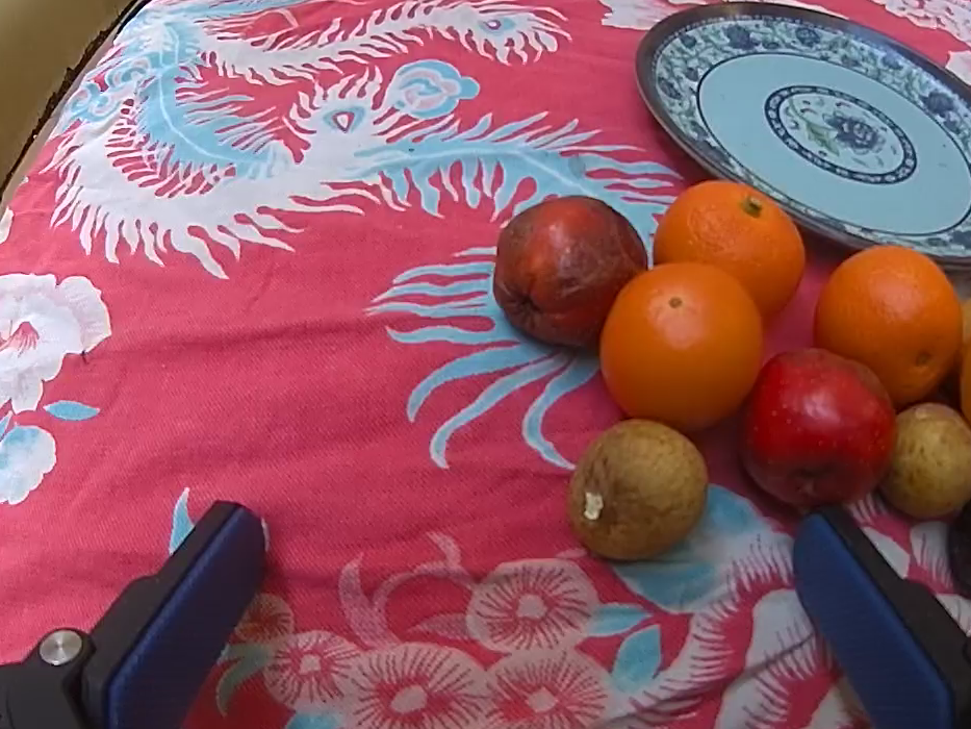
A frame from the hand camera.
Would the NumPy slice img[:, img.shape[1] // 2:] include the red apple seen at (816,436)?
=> Yes
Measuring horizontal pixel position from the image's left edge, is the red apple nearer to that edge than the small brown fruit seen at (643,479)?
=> No
